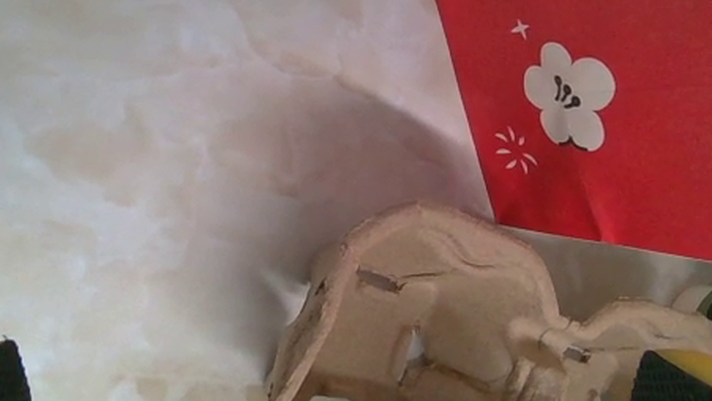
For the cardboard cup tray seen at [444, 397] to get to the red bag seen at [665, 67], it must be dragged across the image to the right.
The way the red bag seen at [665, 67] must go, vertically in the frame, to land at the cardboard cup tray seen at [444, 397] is down.
